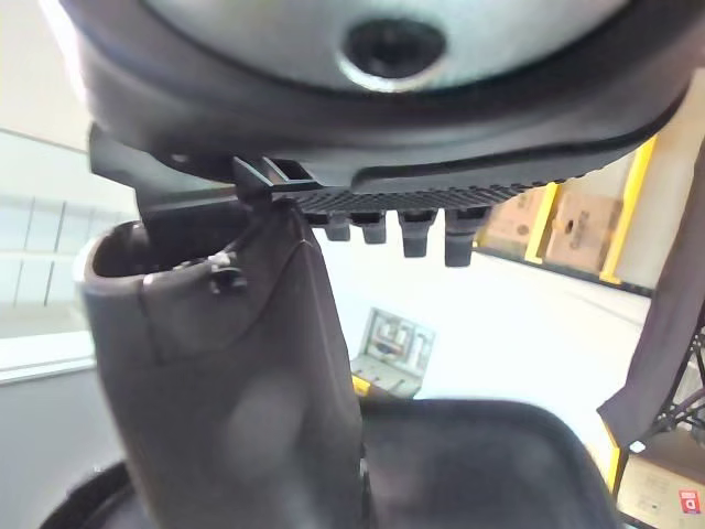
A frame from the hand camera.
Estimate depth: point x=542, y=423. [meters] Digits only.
0.117
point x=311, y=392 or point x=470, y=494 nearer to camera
point x=311, y=392
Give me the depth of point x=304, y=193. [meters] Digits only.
0.077
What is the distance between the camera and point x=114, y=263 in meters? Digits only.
0.060
